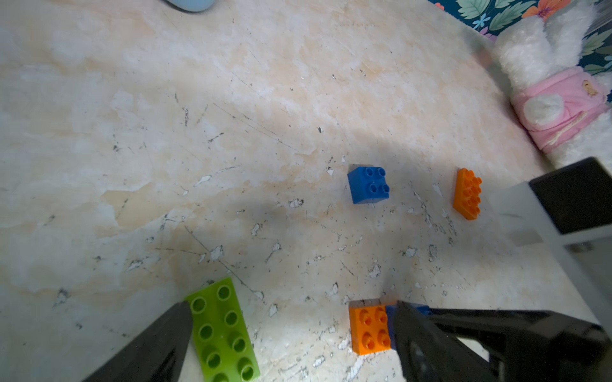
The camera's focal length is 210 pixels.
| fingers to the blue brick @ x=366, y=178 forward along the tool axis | 13.3 cm |
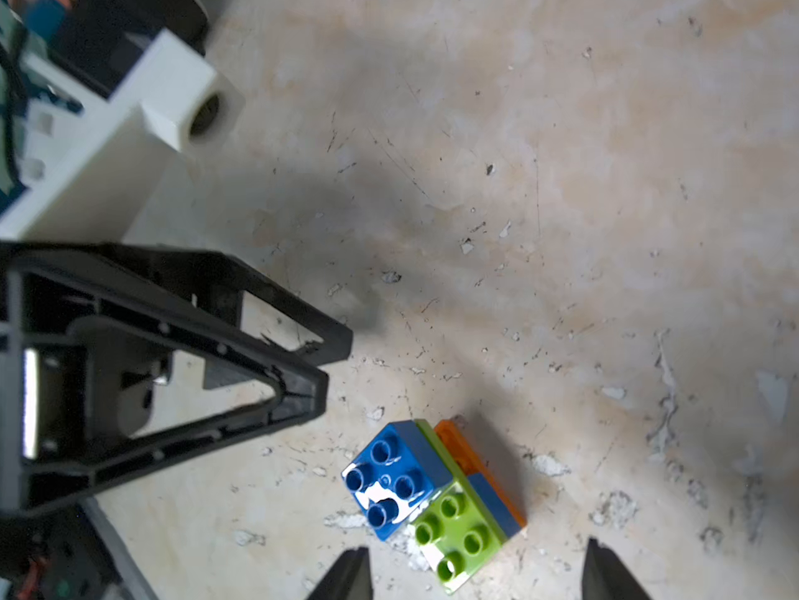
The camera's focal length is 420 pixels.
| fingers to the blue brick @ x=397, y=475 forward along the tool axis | 6.0 cm |
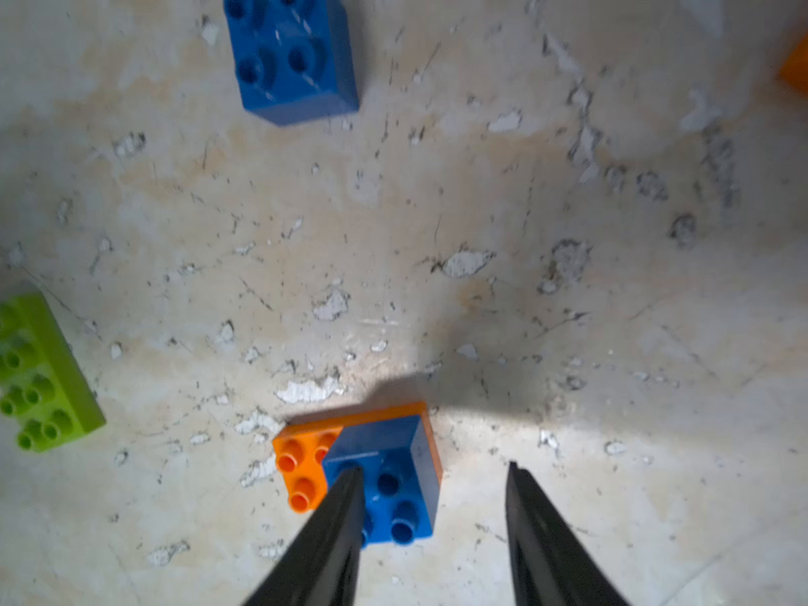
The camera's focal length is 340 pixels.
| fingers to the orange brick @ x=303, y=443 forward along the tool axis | 3.1 cm |
